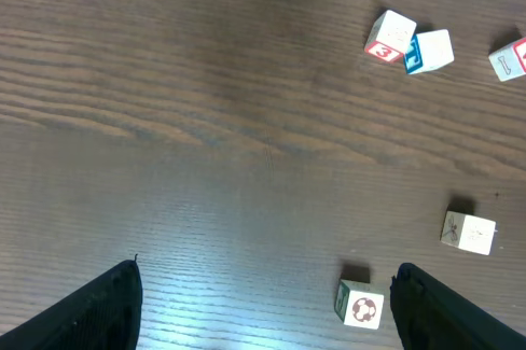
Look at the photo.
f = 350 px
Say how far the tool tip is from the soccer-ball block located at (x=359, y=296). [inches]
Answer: 8.8
